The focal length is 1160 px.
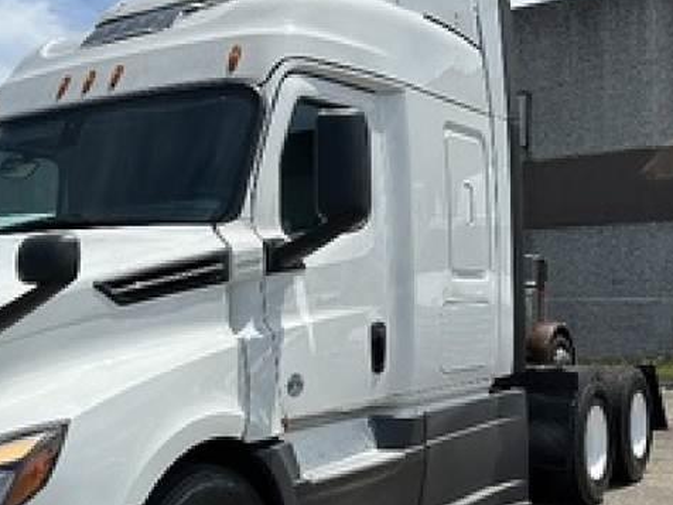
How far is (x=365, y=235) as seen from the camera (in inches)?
221

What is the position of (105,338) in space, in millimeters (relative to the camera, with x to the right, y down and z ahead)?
(-842, 313, 4146)

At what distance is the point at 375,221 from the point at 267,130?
0.94 m

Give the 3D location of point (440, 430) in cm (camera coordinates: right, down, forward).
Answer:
(54, 94, 614)

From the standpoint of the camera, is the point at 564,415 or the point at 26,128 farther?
the point at 564,415

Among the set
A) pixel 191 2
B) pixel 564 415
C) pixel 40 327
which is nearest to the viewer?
pixel 40 327

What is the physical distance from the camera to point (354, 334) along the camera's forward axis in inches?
217

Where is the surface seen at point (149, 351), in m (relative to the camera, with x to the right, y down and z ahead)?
(-0.70, 0.37, 4.26)

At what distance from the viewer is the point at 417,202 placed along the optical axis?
615 cm

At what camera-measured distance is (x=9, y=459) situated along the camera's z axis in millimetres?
3606

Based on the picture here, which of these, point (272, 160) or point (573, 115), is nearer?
point (272, 160)

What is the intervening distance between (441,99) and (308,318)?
1967mm

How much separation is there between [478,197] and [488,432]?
1389mm

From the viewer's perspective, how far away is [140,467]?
156 inches

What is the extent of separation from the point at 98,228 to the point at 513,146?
358cm

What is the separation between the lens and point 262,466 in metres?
4.69

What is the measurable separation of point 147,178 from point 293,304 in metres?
0.84

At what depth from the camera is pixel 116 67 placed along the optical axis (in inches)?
215

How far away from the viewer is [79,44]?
5964 mm

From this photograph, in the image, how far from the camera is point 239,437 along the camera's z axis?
15.0 ft

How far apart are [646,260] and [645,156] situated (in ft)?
7.10

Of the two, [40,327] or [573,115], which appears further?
[573,115]

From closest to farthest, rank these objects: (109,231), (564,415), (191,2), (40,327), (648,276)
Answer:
(40,327) < (109,231) < (191,2) < (564,415) < (648,276)
